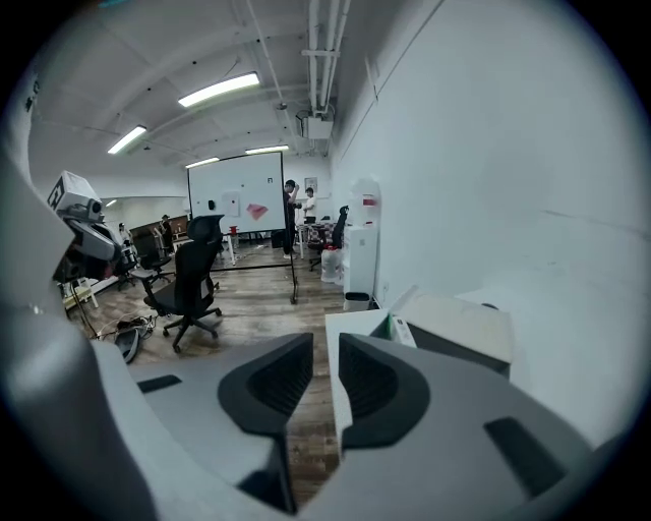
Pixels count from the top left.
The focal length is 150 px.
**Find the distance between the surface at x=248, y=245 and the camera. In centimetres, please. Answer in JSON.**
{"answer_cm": 437}

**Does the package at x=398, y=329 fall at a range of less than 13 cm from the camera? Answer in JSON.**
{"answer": false}

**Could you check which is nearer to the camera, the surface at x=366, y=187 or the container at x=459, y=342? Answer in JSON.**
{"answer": "container at x=459, y=342"}

